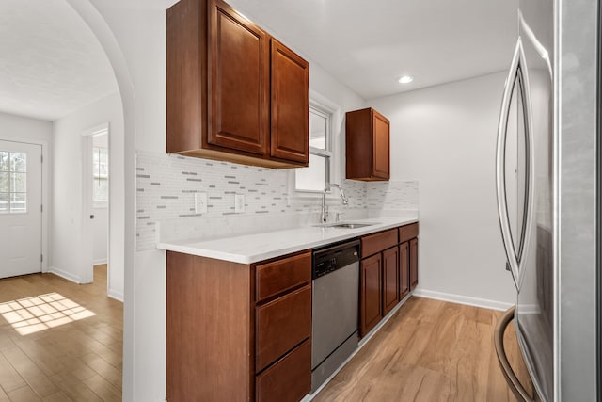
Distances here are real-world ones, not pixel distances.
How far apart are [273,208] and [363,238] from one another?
0.73 meters

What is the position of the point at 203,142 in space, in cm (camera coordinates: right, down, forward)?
(-47, -28, 149)

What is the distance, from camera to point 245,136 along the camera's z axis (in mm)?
1690

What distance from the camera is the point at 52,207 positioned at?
4.79 metres

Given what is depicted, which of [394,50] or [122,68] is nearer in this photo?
[122,68]

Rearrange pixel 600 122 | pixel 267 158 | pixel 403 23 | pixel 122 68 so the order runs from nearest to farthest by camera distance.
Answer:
pixel 600 122
pixel 122 68
pixel 267 158
pixel 403 23

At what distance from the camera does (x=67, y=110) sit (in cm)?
428

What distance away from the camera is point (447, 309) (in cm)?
320

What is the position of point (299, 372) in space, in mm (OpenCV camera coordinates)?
(-7, 861, 1558)

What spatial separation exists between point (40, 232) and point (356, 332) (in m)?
5.10

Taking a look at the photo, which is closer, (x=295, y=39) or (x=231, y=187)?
(x=231, y=187)

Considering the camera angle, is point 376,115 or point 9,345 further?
point 376,115

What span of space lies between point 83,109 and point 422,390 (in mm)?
4902

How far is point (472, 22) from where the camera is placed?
2316 millimetres

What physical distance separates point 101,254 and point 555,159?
6.25 metres

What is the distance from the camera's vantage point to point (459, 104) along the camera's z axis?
3.41 metres

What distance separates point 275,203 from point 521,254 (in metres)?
1.82

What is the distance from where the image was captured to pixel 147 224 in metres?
1.58

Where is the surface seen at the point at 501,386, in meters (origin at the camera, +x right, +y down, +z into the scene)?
(1.20, 1.11, 1.85)

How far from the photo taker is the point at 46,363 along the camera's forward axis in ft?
6.91

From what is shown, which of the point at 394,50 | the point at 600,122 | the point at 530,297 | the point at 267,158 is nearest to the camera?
the point at 600,122

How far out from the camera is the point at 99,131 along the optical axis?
395 cm

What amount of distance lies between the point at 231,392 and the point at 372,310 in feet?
4.42
